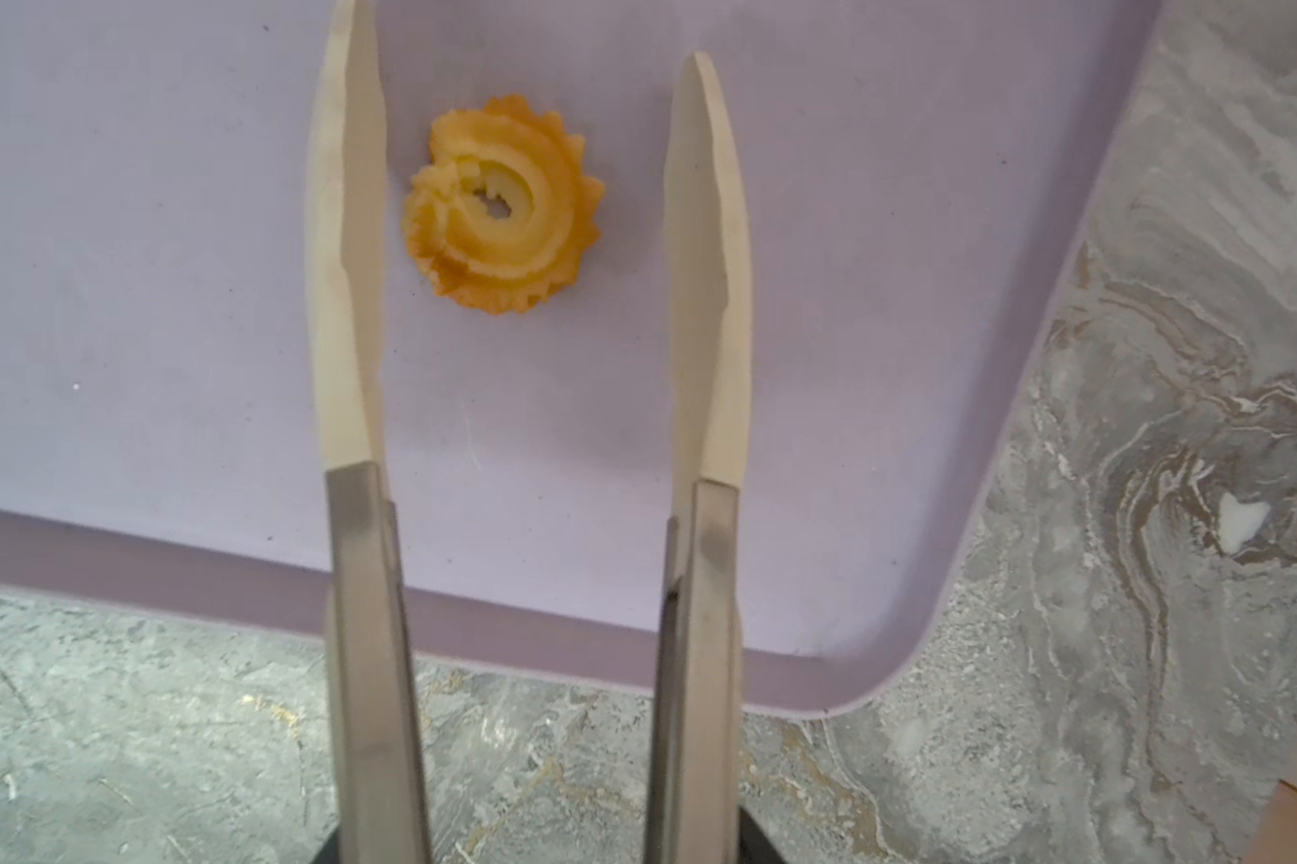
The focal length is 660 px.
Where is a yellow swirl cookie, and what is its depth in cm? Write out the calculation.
Position in the image: (506, 152)
Endpoints: (418, 173), (595, 239)
Apparent size = √((595 - 418)² + (239 - 173)²) = 189 px
Real size ≈ 3.9 cm
Distance from the camera = focal length × real size / apparent size = 660 × 3.9 / 189 = 13.6 cm
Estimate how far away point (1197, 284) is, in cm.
18.7
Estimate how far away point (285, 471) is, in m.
0.148
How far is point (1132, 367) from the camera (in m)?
0.189
